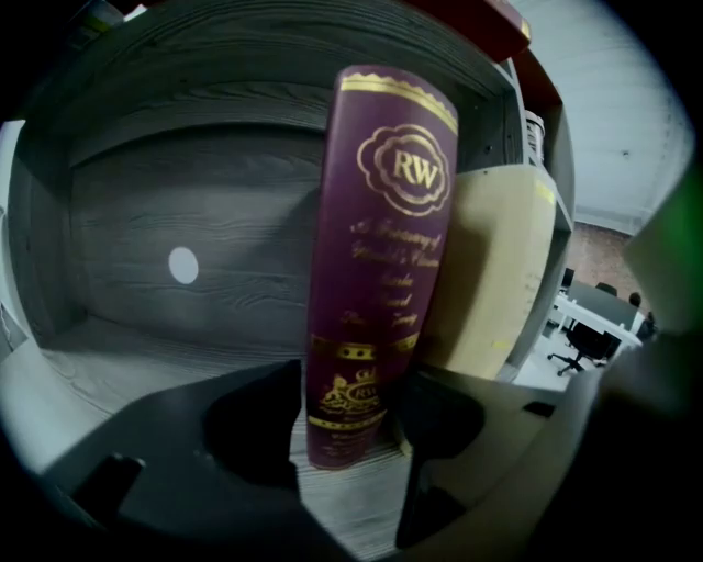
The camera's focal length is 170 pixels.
[request] Give the pixel coordinates of a tall cream book.
[reply] (x=495, y=274)
[request] The point at (x=419, y=228) vs the point at (x=256, y=234): is the first one nearer the camera?
[reply] Yes
[request] What's the camera's distance to the point at (x=227, y=274) (millimeters)? Digits only.
[reply] 174
